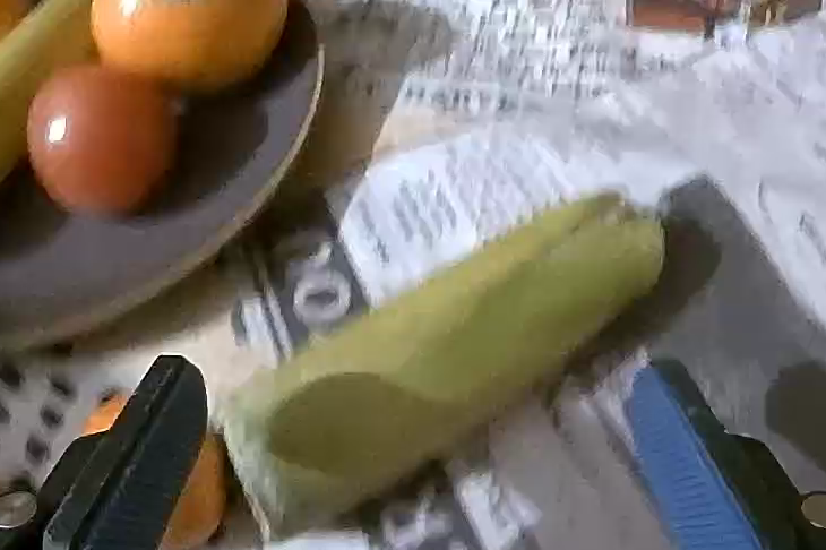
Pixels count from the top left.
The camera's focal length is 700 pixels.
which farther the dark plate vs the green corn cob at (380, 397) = The dark plate.
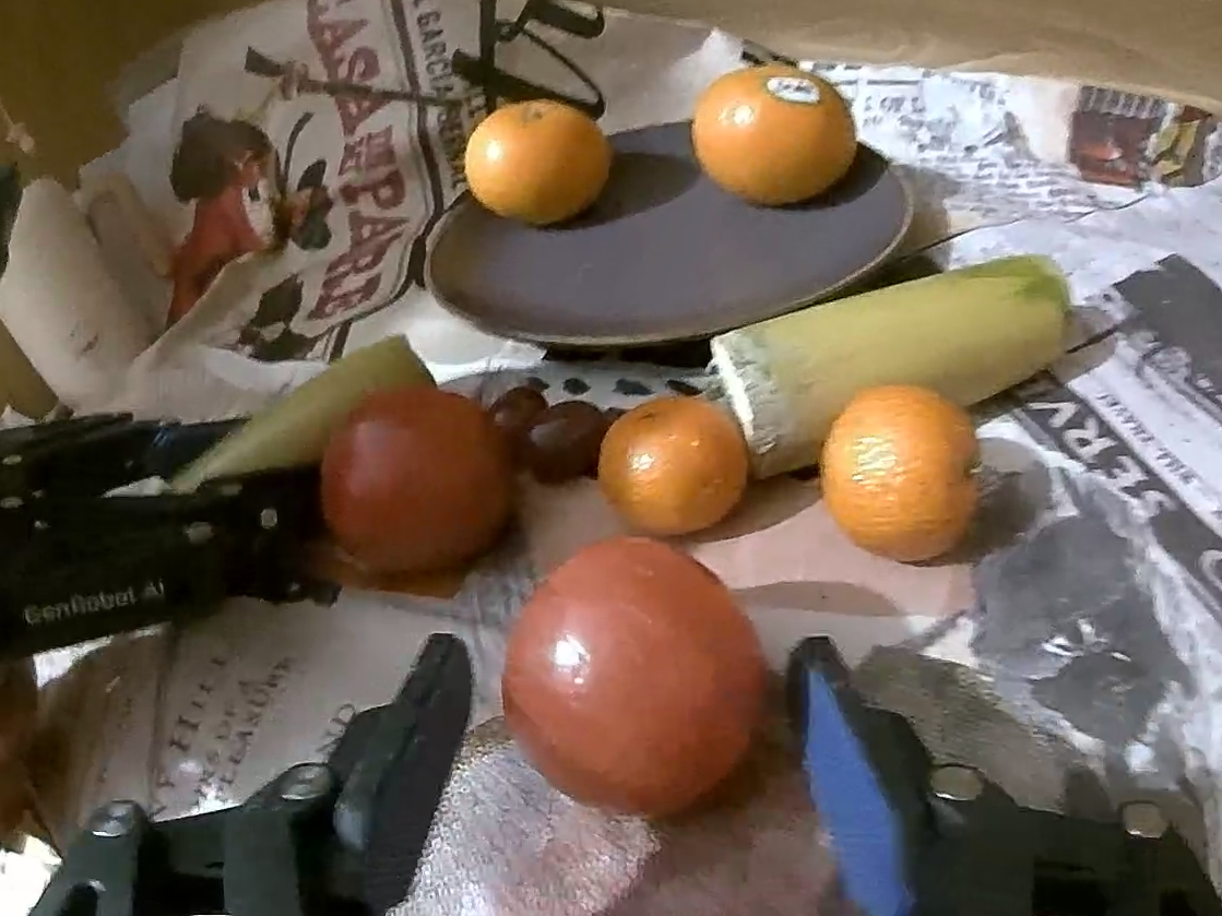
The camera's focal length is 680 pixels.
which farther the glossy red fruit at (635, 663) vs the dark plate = The dark plate.
